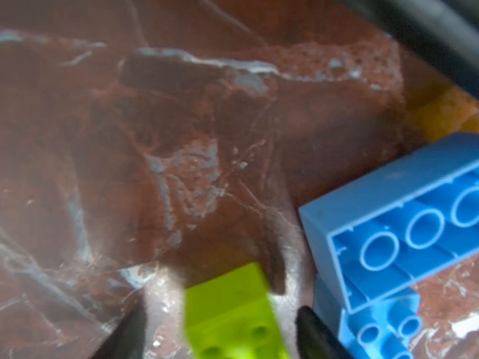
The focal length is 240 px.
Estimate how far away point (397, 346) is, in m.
0.090
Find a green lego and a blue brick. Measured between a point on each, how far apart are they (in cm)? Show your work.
Green lego: at (241, 358), depth ≈ 7.9 cm
Blue brick: at (432, 208), depth ≈ 7.3 cm
Gap across the image ≈ 7.5 cm
Depth gap = 7.9 - 7.3 = 0.6 cm
Distance = √(gap across the image² + depth gap²) = √(7.5² + 0.6²) = 7.5 cm
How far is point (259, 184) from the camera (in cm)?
8.7
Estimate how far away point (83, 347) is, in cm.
9.7
